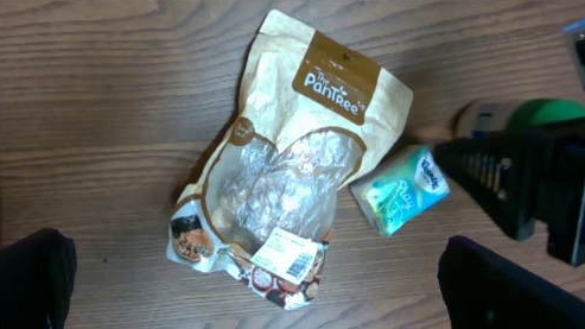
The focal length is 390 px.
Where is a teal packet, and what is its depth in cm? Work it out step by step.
Location: (404, 187)
Endpoints: (383, 163), (419, 213)
Size in pixels = √((419 − 383)² + (213 − 163)²) = 62 px
Physical size ≈ 5.2 cm
Depth = focal length × physical size / size in pixels = 390 × 5.2 / 62 = 32.7 cm
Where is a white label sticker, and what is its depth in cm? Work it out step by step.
Location: (285, 255)
Endpoints: (275, 274), (295, 235)
Size in pixels = √((295 − 275)² + (274 − 235)²) = 44 px
Physical size ≈ 3.7 cm
Depth = focal length × physical size / size in pixels = 390 × 3.7 / 44 = 32.8 cm
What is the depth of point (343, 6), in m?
0.352
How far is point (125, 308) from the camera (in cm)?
32.9
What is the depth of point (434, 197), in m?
0.333
